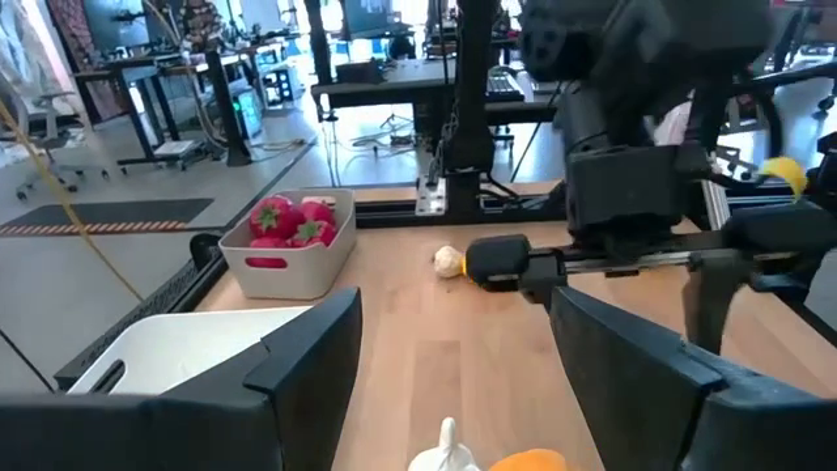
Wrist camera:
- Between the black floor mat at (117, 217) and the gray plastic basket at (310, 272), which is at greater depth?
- the black floor mat
